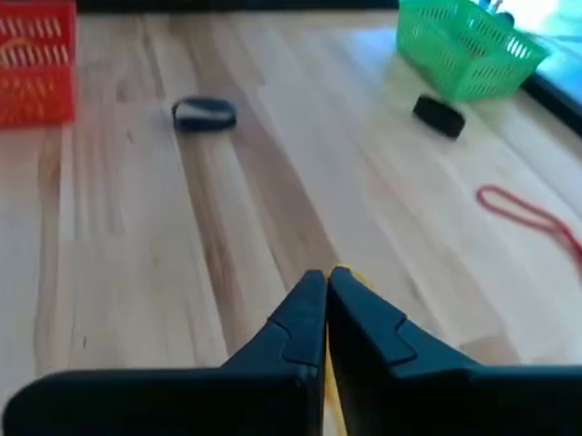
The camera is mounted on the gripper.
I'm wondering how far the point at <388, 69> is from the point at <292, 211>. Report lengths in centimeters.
26.1 cm

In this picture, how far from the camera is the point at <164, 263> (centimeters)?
25.2 cm

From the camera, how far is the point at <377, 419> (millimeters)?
62 mm

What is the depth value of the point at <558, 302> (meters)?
0.271 m

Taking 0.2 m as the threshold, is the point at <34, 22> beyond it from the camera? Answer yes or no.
Yes

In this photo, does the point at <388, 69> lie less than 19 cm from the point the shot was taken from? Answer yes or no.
No

